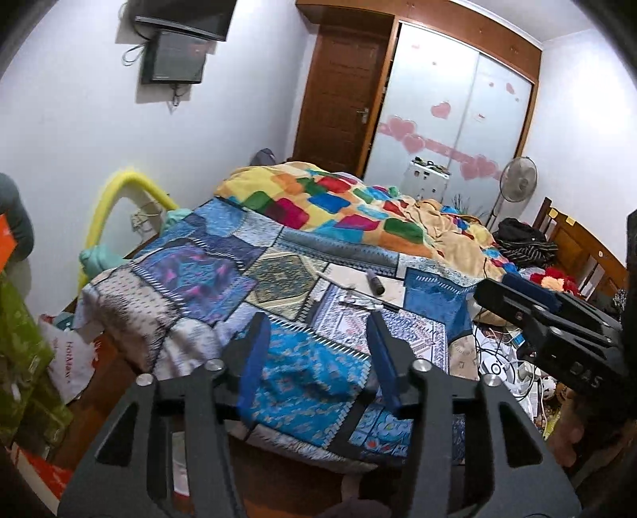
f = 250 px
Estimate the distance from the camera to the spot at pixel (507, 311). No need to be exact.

approximately 11 centimeters

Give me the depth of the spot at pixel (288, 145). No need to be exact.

approximately 286 centimeters

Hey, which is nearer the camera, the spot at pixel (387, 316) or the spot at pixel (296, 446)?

the spot at pixel (296, 446)

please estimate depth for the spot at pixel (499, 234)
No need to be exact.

approximately 129 centimeters

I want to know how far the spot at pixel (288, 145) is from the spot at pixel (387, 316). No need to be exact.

approximately 285 centimeters

